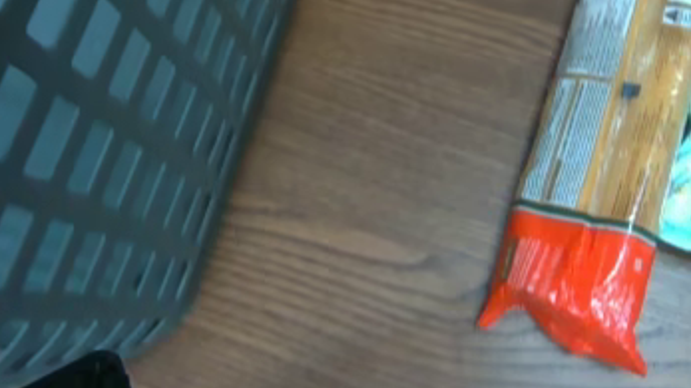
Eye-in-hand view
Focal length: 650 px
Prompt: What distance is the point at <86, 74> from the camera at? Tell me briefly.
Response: 23 cm.

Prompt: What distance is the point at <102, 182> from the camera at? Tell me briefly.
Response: 26 cm.

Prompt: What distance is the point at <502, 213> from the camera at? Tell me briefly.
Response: 37 cm.

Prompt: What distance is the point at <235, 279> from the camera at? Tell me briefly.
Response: 39 cm.

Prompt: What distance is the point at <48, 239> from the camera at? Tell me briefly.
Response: 23 cm.

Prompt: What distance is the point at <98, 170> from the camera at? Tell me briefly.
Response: 25 cm.

